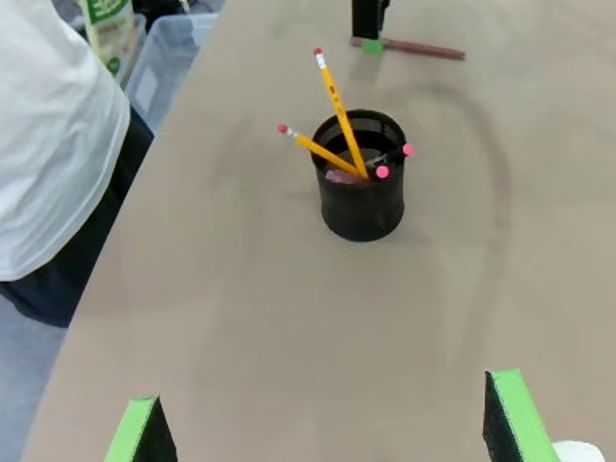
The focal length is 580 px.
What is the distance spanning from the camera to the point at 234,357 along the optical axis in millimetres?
520

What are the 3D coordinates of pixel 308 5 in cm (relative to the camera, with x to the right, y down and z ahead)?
(-0.1, -30.0, 73.4)

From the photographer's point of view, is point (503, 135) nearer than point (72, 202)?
Yes

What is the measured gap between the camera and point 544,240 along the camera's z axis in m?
0.539

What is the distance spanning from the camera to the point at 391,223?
1.799ft

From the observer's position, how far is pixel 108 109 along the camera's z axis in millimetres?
756

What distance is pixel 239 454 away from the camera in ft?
1.565

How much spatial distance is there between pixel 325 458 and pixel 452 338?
0.155 metres

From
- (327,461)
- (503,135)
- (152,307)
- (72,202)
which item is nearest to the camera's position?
(327,461)

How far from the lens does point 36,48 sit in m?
0.592

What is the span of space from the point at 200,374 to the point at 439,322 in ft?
0.731

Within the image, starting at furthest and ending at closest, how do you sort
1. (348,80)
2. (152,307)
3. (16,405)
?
(16,405)
(348,80)
(152,307)

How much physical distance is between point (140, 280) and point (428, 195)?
0.303 metres

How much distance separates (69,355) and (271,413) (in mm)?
213

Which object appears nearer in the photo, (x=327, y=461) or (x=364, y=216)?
(x=327, y=461)

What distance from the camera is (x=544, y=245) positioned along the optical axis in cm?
53.7

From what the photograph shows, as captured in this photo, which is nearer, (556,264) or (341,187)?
(341,187)

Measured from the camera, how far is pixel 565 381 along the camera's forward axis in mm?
472

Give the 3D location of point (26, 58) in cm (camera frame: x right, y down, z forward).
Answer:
(-31.5, -19.3, 57.8)

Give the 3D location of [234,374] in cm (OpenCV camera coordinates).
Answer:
(-6.7, 13.0, 51.2)

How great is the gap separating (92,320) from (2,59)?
0.973 feet

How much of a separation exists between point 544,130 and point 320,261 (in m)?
0.290

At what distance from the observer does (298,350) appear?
51.6cm
